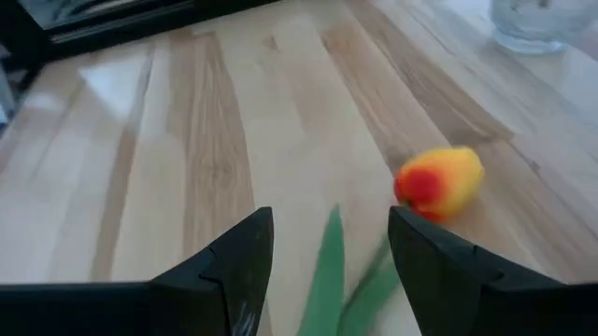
Input: From where this photo was taken, how far away is the spot at column 234, row 255 in meters? Just the number.
Output: 0.068
Input: Looking at this photo, would you say the spot at column 582, row 186 is nearer to the camera than the spot at column 177, row 96? Answer yes or no.
Output: yes
Input: Which is closer to the camera if you compare the spot at column 374, row 35 and the spot at column 50, row 209?
Output: spot at column 50, row 209
Input: how far away is the spot at column 497, row 147 from the camera in this shot
Give it in meters. Just the number.
Output: 0.191
